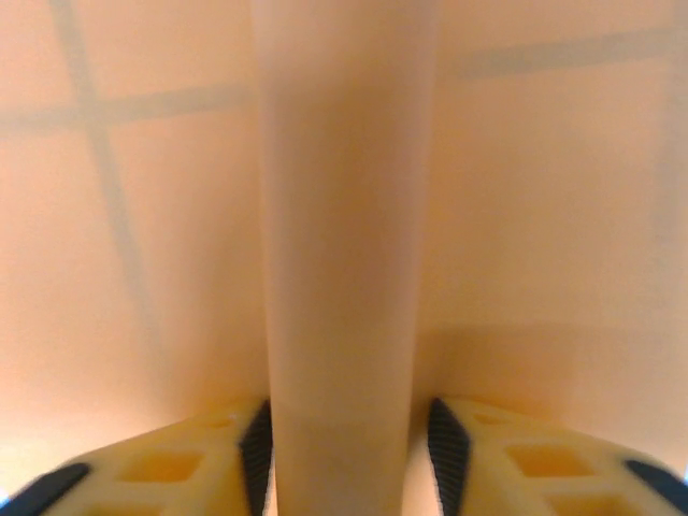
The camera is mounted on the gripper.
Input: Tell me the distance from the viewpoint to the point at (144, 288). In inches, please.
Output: 3.4 in
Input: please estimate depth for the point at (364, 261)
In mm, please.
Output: 65 mm
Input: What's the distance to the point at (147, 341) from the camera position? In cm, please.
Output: 9.1 cm
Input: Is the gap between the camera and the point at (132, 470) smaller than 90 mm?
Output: Yes
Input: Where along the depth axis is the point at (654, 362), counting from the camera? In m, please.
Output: 0.085 m
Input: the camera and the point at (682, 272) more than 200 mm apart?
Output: No
